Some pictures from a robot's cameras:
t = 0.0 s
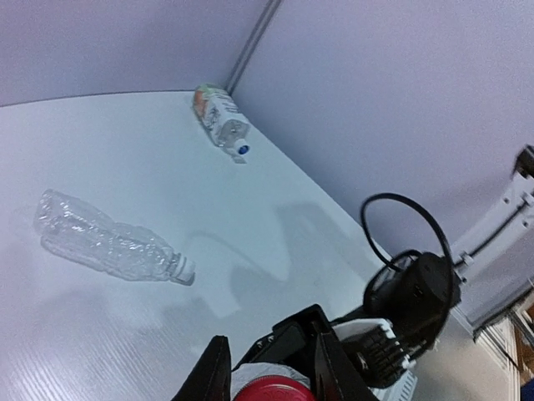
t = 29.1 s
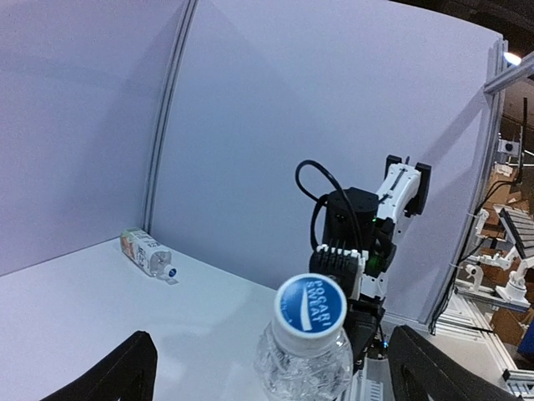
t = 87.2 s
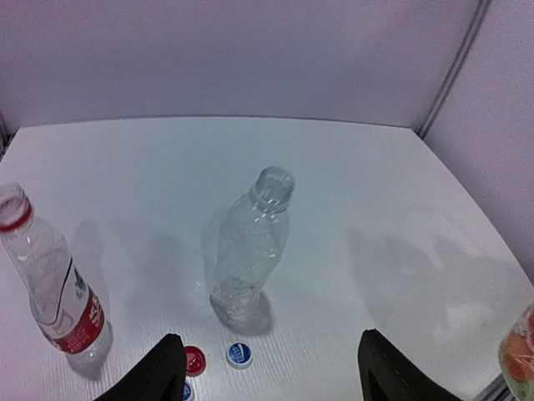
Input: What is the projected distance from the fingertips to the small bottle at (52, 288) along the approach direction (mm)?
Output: 64 millimetres
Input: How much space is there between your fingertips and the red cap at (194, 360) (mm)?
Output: 238 millimetres
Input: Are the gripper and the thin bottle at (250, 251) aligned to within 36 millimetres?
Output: no
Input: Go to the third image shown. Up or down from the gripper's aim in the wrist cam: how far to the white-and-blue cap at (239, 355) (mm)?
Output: down 198 millimetres
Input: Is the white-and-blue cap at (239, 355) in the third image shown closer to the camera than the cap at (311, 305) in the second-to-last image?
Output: no
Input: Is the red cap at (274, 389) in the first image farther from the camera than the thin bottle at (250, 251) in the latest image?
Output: no
